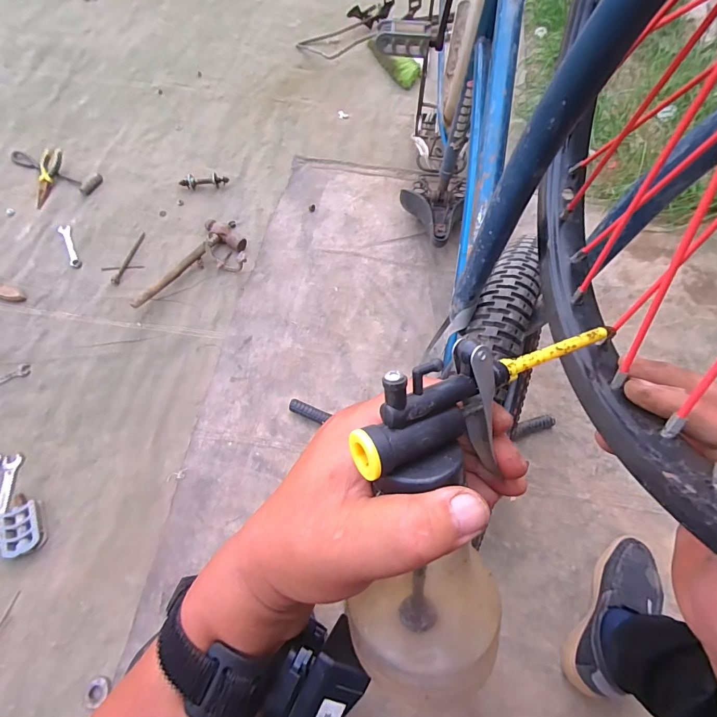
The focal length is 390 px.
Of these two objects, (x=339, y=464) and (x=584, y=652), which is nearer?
(x=339, y=464)

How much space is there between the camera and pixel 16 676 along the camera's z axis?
2.103 feet

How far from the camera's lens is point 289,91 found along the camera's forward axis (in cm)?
123.5

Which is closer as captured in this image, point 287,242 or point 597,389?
point 597,389

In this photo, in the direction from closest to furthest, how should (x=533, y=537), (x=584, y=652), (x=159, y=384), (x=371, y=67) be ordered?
(x=584, y=652), (x=533, y=537), (x=159, y=384), (x=371, y=67)

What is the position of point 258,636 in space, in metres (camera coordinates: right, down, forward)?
(-0.049, 0.137, 0.189)

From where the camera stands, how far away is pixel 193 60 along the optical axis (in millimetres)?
1246

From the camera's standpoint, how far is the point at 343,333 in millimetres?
933

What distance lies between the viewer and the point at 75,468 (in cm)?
79.0

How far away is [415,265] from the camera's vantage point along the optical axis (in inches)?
39.81

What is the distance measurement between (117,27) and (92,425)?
137.1cm

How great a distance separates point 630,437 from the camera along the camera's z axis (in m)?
0.172

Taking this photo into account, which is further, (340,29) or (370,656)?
(340,29)

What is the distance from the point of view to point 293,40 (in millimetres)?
1330

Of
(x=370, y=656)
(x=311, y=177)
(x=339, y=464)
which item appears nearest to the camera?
(x=339, y=464)

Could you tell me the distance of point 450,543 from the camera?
140 millimetres

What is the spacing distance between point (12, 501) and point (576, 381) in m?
1.008

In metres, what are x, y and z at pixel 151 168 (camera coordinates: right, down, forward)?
(-0.587, -0.538, 1.092)

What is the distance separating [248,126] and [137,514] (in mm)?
1096

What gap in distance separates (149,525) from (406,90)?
1.429 metres

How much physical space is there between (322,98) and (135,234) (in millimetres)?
733

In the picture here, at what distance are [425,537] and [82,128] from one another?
1457 millimetres

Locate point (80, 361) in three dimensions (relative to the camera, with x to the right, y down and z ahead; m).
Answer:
(-0.626, 0.008, 0.868)
